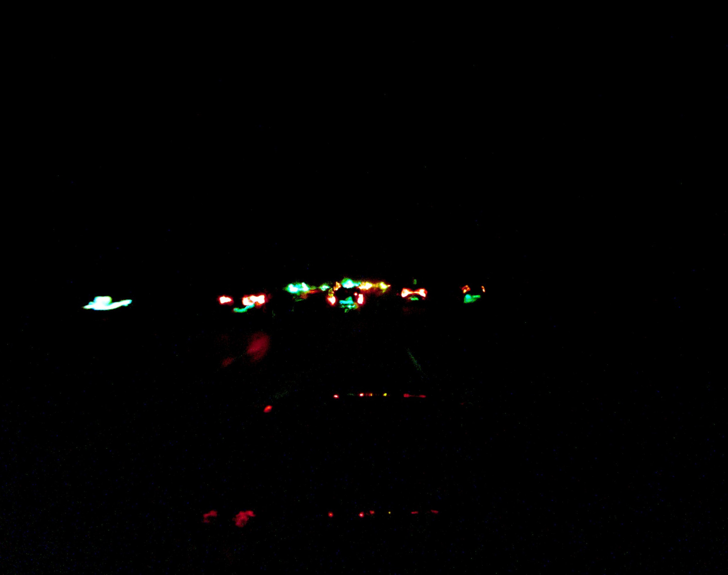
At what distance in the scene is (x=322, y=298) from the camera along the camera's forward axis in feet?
37.9

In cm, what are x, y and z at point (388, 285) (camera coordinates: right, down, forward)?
(473, 2, 6806)

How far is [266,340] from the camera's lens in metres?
7.29

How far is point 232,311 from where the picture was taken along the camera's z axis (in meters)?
8.63

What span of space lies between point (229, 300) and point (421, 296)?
466 inches

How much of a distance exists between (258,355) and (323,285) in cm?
575

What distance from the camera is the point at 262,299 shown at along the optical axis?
8974 millimetres

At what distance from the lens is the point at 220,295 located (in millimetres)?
8639

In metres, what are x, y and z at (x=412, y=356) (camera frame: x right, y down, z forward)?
(0.88, 1.42, 5.52)

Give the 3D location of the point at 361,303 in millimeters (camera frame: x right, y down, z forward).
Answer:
(-331, 750, 11598)

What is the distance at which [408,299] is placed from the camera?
57.3 feet

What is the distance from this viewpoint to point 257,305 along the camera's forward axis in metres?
8.93

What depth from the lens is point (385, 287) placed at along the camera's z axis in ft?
223

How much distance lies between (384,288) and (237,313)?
196ft

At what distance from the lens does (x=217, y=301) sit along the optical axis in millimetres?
8611
